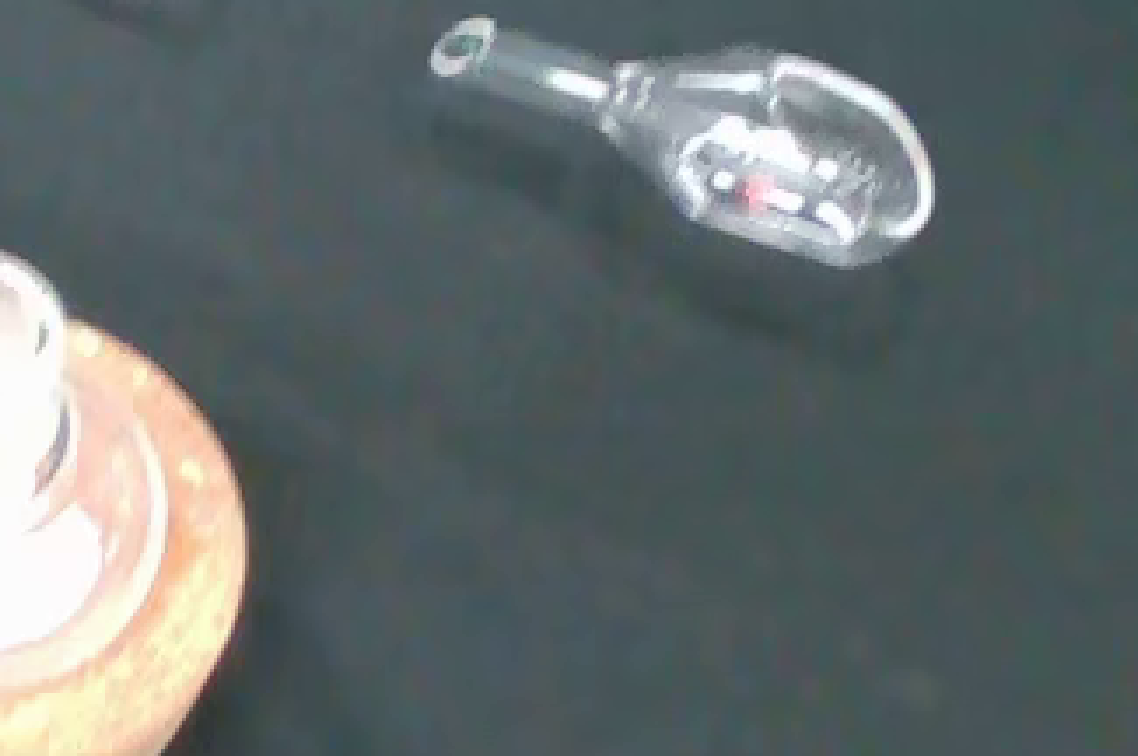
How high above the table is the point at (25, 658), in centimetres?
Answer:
about 2.9cm
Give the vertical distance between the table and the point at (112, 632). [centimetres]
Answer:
about 2.9cm
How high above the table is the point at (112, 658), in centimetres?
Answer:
about 2.8cm
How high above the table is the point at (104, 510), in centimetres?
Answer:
about 3.7cm
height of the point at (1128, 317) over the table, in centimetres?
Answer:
about 0.0cm
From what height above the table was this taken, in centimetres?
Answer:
about 33.5cm
